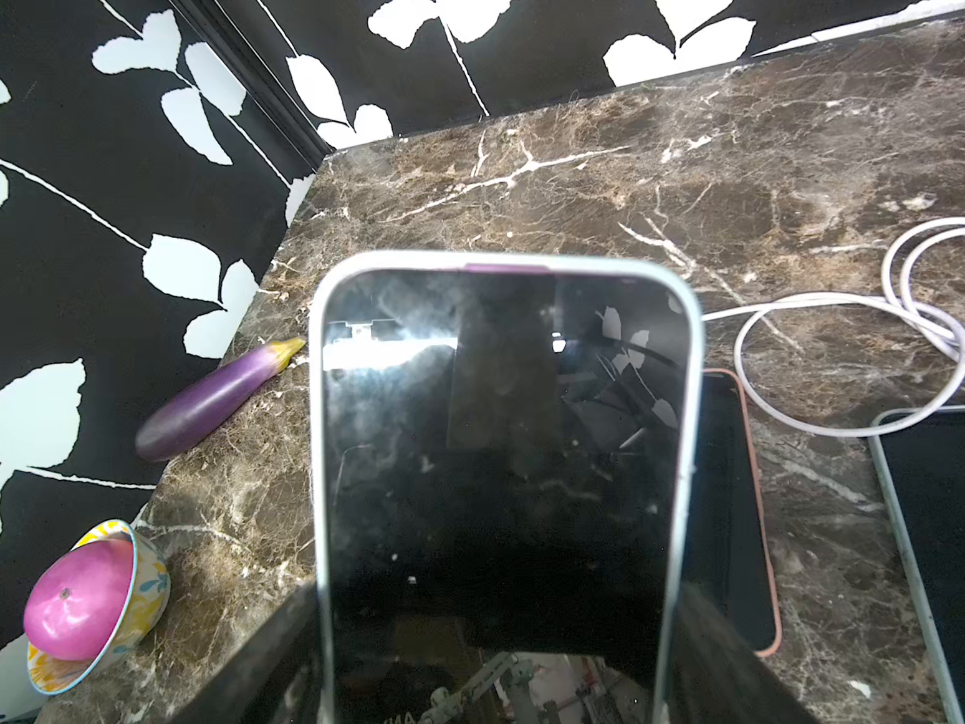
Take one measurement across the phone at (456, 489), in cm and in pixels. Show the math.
Real span ≈ 7.0 cm
Edges: (313, 489), (691, 489)
Span in pixels = 691 − 313 = 378 px
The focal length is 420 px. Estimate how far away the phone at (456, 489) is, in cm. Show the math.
Depth = focal length × real span ÷ span in pixels = 420 × 7.0 ÷ 378 = 7.8 cm
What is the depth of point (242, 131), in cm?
57.2
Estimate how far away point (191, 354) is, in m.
0.526
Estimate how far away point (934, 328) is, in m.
0.235
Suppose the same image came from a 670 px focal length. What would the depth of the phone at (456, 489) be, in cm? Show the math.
Depth = focal length × real span ÷ span in pixels = 670 × 7.0 ÷ 378 = 12.4 cm
